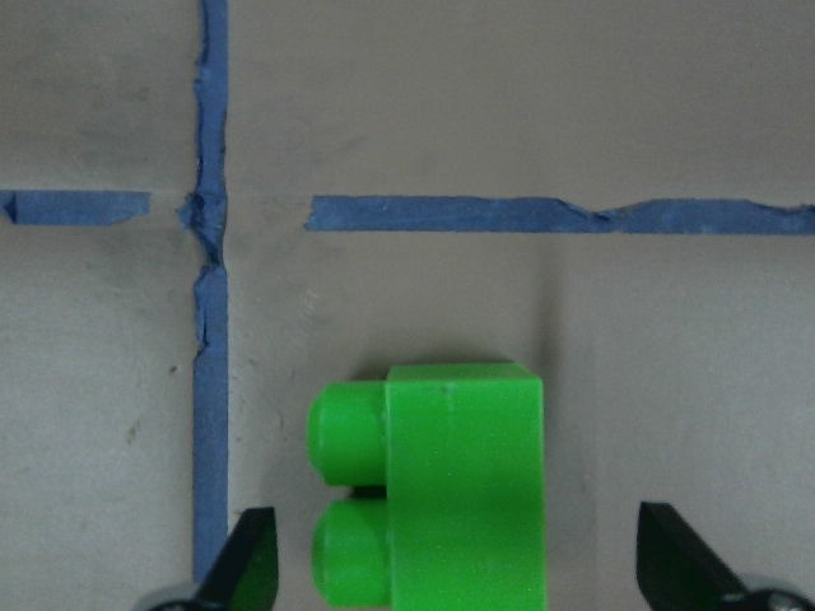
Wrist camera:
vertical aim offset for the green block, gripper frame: 3 centimeters up
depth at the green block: 14 centimeters
